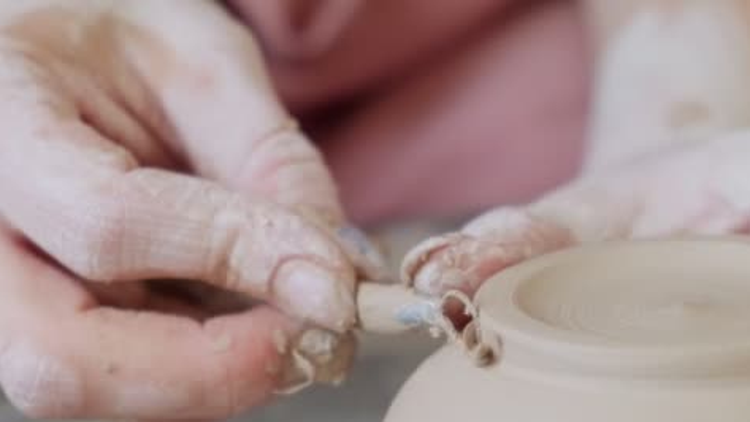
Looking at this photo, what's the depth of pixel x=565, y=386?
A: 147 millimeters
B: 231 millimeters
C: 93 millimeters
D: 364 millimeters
D
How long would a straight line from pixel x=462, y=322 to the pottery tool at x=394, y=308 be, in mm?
15 millimeters
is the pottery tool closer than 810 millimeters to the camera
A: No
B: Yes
B
